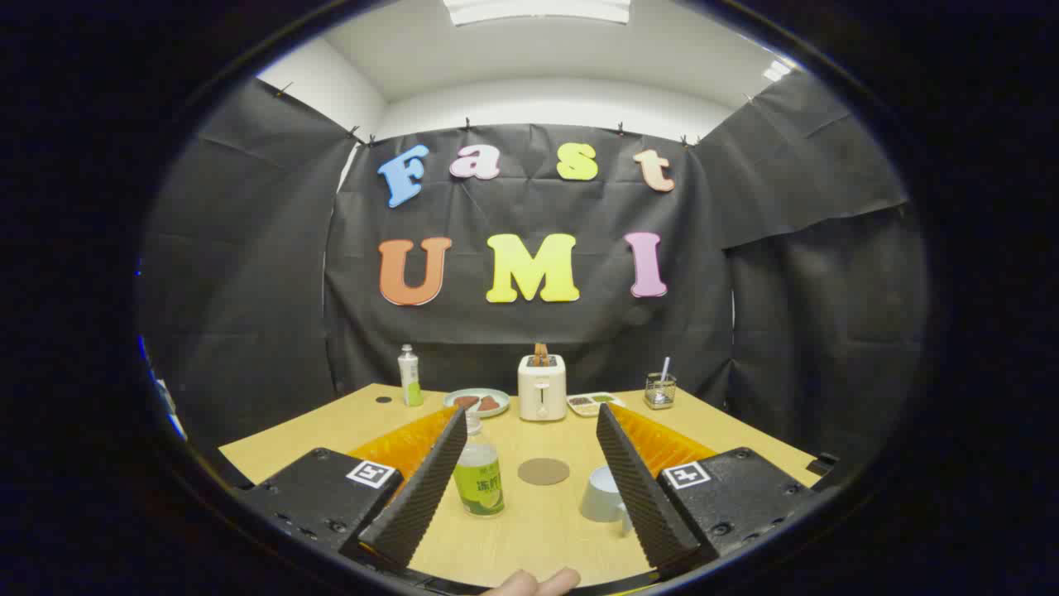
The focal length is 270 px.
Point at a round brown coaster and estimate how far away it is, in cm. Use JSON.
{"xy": [543, 470], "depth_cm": 39.6}
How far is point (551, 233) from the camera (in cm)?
103.3
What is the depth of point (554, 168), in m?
1.058
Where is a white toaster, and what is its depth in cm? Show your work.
Position in the image: (542, 386)
Edge pixels: (518, 387), (565, 387)
Apparent size = 565 − 518 = 47 px
Actual size ≈ 12.1 cm
Distance from the camera = focal length × actual size / apparent size = 270 × 12.1 / 47 = 69.5 cm
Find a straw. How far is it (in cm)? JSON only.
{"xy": [665, 369], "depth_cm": 74.1}
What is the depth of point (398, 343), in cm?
95.0
